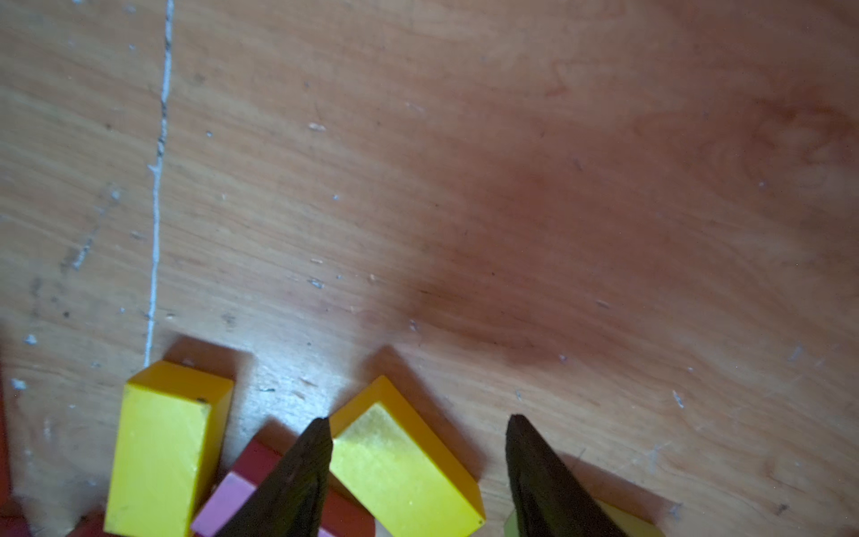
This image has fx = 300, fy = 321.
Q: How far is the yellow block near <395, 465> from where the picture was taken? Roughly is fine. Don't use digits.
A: Four inches.
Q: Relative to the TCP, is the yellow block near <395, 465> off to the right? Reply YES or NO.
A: NO.
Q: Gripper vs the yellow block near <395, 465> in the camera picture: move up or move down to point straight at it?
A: Down.
